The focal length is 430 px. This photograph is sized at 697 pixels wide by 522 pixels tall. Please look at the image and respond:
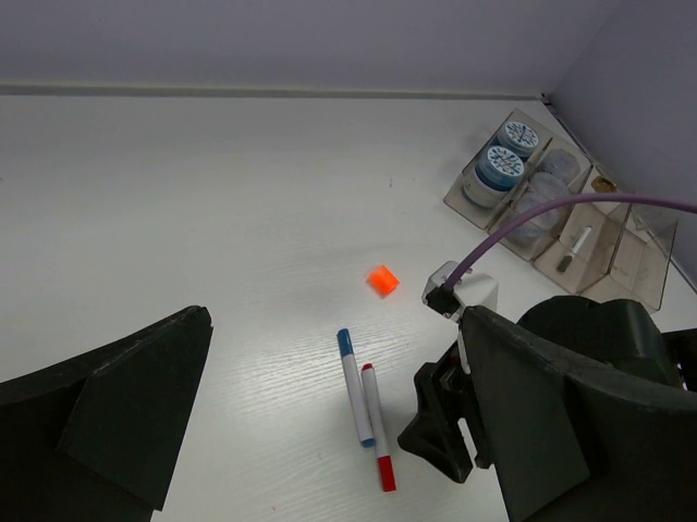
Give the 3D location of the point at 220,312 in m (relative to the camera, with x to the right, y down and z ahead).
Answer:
(-0.135, 0.047, 0.440)

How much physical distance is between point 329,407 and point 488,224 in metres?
0.36

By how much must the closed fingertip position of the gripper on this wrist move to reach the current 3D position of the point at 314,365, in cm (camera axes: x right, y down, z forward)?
(-3.2, 8.5, 28.7)

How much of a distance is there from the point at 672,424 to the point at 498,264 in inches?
22.12

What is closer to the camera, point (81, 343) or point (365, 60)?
point (81, 343)

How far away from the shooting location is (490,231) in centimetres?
61.6

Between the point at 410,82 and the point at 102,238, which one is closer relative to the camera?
the point at 102,238

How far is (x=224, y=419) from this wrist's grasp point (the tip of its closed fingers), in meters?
0.29

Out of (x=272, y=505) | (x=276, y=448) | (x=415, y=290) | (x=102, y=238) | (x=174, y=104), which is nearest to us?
(x=272, y=505)

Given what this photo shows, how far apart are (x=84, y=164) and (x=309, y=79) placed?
374 millimetres

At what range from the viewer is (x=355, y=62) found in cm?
70.4

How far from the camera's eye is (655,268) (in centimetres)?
63.2

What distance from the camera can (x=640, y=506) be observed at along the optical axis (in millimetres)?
64

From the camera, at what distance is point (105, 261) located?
434 mm

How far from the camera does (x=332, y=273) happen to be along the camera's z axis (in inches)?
19.89

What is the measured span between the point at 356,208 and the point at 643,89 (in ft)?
1.98

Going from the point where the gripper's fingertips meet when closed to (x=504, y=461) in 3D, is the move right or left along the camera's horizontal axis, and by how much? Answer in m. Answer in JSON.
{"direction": "right", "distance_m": 0.047}

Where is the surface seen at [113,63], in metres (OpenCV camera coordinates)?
(-0.325, -0.279, 0.577)

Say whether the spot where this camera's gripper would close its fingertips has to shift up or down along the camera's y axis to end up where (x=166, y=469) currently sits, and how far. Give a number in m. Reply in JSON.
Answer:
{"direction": "down", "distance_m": 0.040}

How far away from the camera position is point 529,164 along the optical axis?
66.8 cm

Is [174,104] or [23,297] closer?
[23,297]

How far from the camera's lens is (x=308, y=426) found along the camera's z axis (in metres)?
0.40

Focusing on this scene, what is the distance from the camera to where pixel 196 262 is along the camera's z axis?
0.46 meters

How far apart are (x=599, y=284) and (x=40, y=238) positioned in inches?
26.07

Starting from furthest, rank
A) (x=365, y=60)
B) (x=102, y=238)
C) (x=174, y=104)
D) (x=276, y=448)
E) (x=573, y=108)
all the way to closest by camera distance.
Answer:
1. (x=573, y=108)
2. (x=365, y=60)
3. (x=174, y=104)
4. (x=102, y=238)
5. (x=276, y=448)

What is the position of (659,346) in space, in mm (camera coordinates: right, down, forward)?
(156, 40, 213)

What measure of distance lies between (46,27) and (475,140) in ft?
2.08
